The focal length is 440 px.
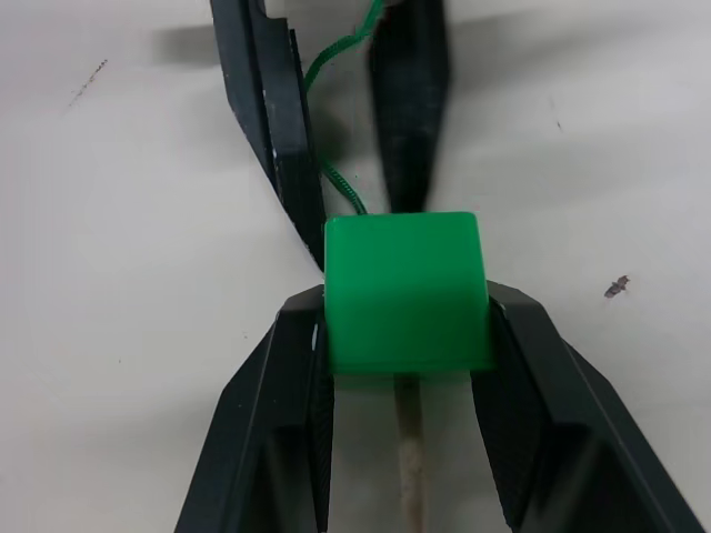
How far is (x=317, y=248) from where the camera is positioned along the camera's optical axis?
9.8 cm

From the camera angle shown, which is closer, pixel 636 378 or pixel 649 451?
pixel 649 451

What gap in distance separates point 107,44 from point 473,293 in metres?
0.138

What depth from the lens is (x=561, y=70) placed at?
0.411 ft

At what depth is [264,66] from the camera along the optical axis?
0.090 metres

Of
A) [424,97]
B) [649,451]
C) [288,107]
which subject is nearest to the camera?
[649,451]

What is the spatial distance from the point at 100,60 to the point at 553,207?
141mm

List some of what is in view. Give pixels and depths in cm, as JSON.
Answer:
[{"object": "dark green block", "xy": [406, 292], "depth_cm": 7.5}]

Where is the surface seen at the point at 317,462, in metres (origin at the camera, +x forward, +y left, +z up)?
(0.063, 0.006, -0.029)

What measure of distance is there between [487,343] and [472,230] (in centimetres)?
2.0

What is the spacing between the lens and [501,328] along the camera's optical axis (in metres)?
0.071

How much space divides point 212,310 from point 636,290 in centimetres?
10.2

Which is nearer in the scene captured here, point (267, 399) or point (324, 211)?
point (267, 399)

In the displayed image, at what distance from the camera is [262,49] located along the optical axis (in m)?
0.090

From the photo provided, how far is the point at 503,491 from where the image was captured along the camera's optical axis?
69 millimetres

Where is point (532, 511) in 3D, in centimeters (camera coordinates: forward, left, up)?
(6.3, -2.6, -3.6)

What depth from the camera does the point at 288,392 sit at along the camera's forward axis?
0.204ft

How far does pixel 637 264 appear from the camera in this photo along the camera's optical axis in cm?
10.5
